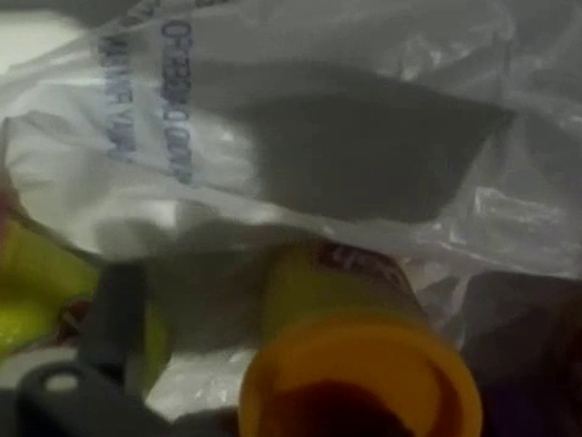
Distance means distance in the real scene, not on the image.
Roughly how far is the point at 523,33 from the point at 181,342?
0.117 metres

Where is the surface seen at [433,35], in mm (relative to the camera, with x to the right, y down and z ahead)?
(28, -37, 180)

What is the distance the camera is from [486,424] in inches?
9.13

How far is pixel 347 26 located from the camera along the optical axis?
0.178m

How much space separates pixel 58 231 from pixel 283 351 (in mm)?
64

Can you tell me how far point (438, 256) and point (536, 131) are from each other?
0.128ft

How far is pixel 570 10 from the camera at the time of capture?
179 millimetres

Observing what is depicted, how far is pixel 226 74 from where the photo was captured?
0.588ft

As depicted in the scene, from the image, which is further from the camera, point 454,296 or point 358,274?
point 454,296

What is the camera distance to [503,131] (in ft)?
0.642

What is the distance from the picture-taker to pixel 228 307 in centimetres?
23.2

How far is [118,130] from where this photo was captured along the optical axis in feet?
0.597

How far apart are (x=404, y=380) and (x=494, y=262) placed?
0.151 ft

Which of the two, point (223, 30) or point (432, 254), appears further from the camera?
point (432, 254)

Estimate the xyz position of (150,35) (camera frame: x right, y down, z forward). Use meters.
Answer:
(-0.028, -0.037, 0.177)

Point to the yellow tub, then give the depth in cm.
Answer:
[1,307], 18.7 cm

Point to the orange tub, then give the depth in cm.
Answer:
(353, 351), 18.3 cm

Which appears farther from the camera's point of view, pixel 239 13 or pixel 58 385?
pixel 239 13

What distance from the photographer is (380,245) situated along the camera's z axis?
21.0cm

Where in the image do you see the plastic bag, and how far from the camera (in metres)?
(566,33), 0.182 metres
